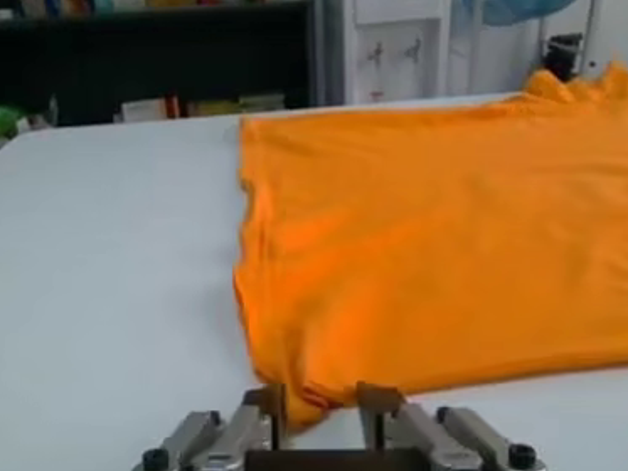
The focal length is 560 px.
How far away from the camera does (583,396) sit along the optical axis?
0.231 m

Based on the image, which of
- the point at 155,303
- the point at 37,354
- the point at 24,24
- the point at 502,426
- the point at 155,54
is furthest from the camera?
the point at 155,54

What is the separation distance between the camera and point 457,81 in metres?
1.960

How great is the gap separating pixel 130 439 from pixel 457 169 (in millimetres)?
340

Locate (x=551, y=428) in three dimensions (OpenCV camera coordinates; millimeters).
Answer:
(93, 75, 216)

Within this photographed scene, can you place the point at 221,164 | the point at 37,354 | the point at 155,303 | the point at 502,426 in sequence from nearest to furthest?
the point at 502,426
the point at 37,354
the point at 155,303
the point at 221,164

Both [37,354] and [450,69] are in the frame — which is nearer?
[37,354]

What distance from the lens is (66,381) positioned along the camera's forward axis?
25.1cm

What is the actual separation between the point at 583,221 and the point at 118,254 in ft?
1.005

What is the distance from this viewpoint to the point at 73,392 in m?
0.244

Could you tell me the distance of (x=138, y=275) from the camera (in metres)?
0.336

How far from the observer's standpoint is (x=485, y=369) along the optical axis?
24.6 centimetres

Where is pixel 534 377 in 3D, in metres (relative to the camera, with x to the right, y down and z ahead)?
(0.096, 0.062, 0.242)

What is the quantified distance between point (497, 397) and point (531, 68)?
6.436ft

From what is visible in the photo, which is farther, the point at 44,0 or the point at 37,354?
the point at 44,0

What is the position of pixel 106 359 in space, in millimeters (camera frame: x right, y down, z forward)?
(-101, 60, 264)

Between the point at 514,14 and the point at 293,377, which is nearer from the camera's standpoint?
the point at 293,377

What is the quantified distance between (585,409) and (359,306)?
113 millimetres

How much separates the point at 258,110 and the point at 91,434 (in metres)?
1.644

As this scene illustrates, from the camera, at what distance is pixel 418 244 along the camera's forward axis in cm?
35.0

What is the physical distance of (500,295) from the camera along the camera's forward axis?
300 millimetres

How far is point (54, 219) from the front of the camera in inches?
16.27

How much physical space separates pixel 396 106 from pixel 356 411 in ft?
1.537
